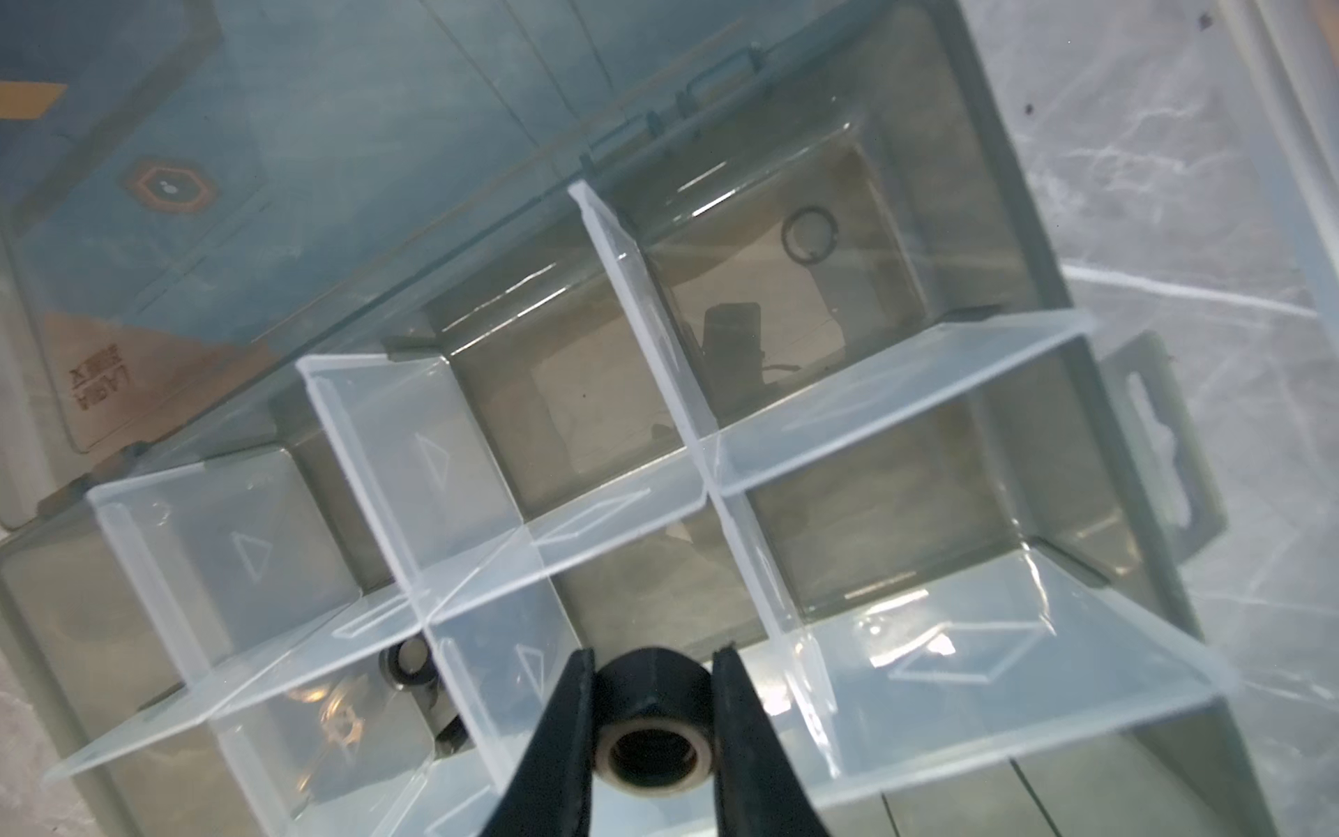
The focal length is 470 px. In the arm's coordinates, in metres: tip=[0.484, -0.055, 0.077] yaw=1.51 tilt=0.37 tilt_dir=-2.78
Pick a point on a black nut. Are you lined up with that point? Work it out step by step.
Black nut: at (653, 690)
Spot straight below the gripper: (660, 678)
Gap right in the image: about 0.001 m
Gap up in the image: about 0.008 m, ignoring height (the point only appears below the landing spot because of the viewpoint)
Image right, in the arm's axes = (cos(yaw), sin(yaw)) = (cos(1.51), sin(1.51)) = (0.061, 0.998)
Image up, in the arm's axes = (-sin(yaw), cos(yaw)) = (-0.998, 0.061)
Move = gap right * image right + gap up * image up = 0.001 * (0.061, 0.998) + 0.008 * (-0.998, 0.061) = (-0.008, 0.001) m
Goal = tip + move = (0.484, -0.055) + (-0.008, 0.001) = (0.476, -0.054) m
Length of the move = sqrt((-0.008)^2 + 0.001^2) = 0.008 m
Lined up (within 0.02 m)? 0.008 < 0.02, so yes
